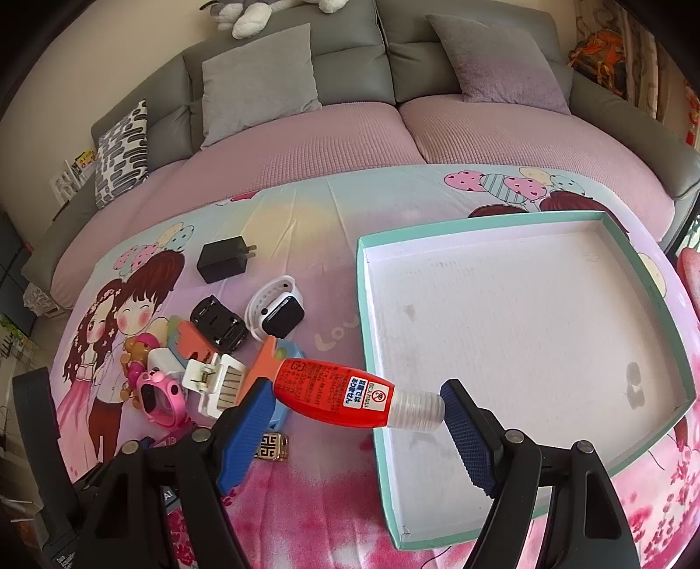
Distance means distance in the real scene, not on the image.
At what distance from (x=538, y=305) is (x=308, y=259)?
0.22 m

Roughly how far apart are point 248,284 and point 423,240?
179mm

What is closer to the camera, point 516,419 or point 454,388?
point 454,388

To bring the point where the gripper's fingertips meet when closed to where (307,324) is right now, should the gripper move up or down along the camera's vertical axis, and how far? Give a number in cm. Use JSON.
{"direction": "up", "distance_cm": 2.4}

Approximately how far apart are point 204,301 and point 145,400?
11.6 centimetres

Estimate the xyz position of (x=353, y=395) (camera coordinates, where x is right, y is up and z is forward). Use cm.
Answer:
(-0.1, -3.6, 10.7)

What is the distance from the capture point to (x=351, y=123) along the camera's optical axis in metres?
0.51

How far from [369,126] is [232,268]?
451 millimetres

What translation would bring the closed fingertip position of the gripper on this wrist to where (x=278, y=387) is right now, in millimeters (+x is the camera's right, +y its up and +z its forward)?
(-35, 3, -18)

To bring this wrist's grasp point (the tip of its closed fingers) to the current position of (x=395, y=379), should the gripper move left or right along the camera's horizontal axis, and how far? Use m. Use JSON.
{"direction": "right", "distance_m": 0.027}

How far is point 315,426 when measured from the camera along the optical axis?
0.18 m

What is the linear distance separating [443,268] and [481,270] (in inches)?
1.35

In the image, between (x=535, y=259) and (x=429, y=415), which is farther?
(x=535, y=259)

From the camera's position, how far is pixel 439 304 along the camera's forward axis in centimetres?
20.8

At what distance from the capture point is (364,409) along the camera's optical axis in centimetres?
10.4

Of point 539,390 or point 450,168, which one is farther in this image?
point 450,168

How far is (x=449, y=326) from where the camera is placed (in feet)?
0.65

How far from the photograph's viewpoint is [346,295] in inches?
9.27

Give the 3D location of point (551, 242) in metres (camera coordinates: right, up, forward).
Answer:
(0.204, 0.070, 0.218)

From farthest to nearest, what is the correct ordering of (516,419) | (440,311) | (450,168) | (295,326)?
(450,168), (295,326), (440,311), (516,419)

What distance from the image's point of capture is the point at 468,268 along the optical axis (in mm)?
221

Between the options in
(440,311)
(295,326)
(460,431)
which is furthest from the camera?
(295,326)

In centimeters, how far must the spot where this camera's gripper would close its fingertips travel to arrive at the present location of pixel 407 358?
7.2

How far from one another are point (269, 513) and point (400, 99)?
3.427 feet

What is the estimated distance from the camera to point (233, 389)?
0.623 ft

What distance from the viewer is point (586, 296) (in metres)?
0.18

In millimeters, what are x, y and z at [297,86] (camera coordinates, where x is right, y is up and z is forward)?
(-170, 657, 578)
